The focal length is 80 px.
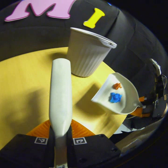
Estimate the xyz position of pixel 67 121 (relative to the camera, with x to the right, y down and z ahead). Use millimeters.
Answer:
(-20, 59, 91)

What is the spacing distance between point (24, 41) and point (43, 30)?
12.2 centimetres

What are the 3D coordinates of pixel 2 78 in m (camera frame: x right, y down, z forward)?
(-0.355, -0.032, 0.181)

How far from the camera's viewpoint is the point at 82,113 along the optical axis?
0.266 m

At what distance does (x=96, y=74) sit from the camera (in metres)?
0.440

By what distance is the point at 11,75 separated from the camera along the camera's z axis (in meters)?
0.214

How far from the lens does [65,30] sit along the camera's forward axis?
33.6 centimetres

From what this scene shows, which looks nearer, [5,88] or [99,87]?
[5,88]

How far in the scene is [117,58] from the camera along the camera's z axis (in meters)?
0.677

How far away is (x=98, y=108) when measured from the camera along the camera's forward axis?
1.015 ft

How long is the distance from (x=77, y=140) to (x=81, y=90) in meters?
0.270

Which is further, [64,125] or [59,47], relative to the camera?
[59,47]

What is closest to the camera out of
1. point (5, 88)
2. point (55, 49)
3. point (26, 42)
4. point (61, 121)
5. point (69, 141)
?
point (69, 141)

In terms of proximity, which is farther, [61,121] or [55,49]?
[55,49]

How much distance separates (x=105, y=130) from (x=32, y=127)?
293 millimetres

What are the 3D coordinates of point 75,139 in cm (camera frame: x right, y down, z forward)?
(-0.2, 7.3, 6.4)

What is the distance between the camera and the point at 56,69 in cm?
12.2

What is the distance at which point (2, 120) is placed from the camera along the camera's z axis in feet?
0.338

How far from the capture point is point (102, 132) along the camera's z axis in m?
0.249

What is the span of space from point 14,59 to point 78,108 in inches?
17.71

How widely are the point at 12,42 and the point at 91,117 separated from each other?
1.772 feet

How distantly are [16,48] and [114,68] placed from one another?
0.913 meters

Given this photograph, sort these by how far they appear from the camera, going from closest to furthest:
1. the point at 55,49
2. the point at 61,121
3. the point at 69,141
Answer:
1. the point at 69,141
2. the point at 61,121
3. the point at 55,49
